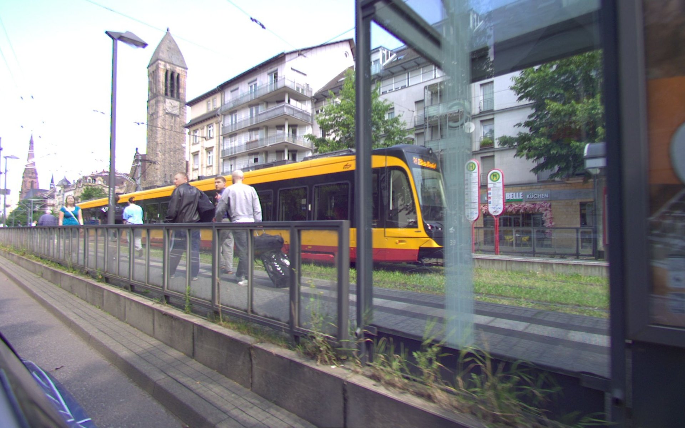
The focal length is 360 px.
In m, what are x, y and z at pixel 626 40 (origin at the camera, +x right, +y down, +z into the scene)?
(1.18, -0.68, 1.45)

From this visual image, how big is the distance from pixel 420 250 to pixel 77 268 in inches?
285

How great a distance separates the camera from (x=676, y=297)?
20.5 feet

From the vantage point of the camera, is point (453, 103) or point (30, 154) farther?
point (30, 154)

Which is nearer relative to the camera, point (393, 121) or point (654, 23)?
point (654, 23)

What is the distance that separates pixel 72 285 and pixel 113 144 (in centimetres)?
266

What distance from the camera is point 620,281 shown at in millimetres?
7830

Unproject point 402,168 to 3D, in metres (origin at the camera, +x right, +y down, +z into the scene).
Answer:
(1.65, -1.10, 9.04)

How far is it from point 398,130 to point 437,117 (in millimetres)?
304

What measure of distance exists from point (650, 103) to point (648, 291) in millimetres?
7661

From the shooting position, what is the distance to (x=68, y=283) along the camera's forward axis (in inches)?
271

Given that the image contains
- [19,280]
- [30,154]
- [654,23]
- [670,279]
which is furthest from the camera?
[30,154]

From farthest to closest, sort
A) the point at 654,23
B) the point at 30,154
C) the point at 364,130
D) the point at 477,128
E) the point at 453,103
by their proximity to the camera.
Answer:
1. the point at 30,154
2. the point at 364,130
3. the point at 453,103
4. the point at 477,128
5. the point at 654,23

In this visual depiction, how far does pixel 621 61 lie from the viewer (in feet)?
4.80

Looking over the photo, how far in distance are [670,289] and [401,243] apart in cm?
525

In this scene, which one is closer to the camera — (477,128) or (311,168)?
(477,128)

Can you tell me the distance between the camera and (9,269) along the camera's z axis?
10.6m

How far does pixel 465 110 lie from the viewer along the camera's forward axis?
1.93 metres

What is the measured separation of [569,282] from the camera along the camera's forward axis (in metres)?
7.83

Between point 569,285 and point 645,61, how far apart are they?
7.25 meters

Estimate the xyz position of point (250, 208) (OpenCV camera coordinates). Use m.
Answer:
(-1.33, -0.06, 5.45)

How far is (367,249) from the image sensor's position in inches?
370

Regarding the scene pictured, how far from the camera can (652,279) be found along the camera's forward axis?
7610mm
